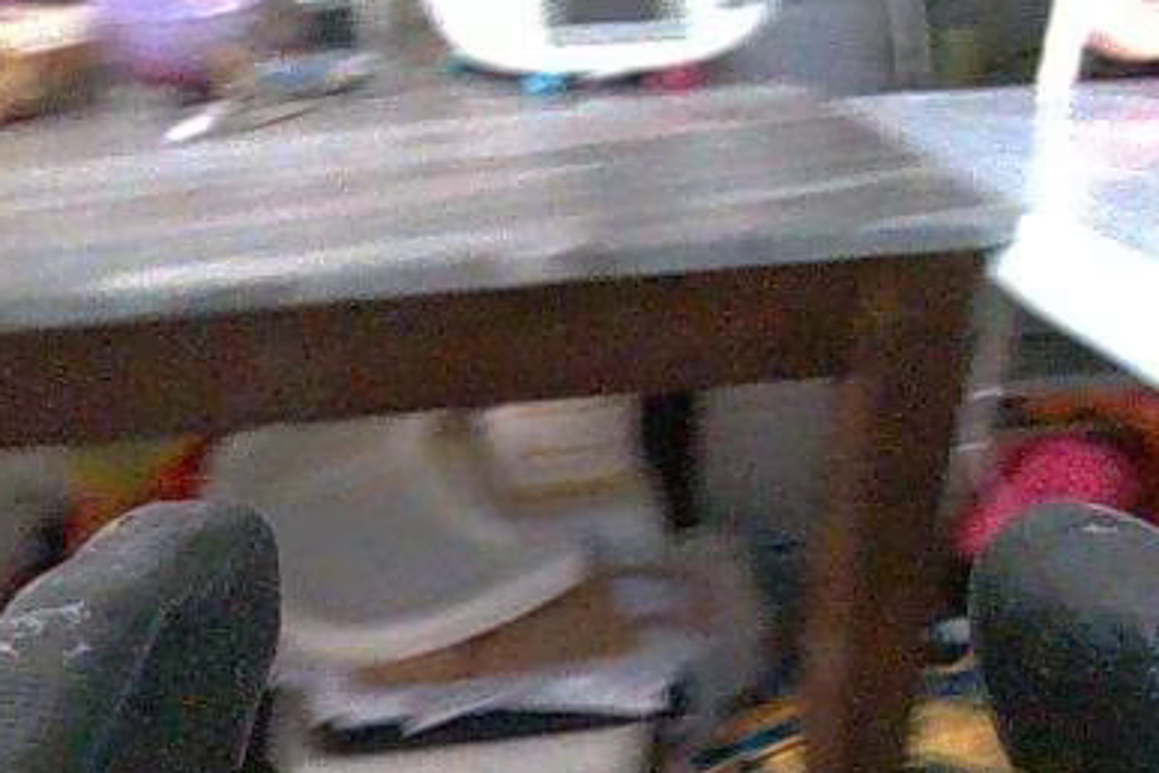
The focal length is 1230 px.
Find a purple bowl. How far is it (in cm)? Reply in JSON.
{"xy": [160, 31], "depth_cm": 94.7}
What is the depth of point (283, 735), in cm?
101.6
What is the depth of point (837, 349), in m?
0.653
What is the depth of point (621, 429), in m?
1.182
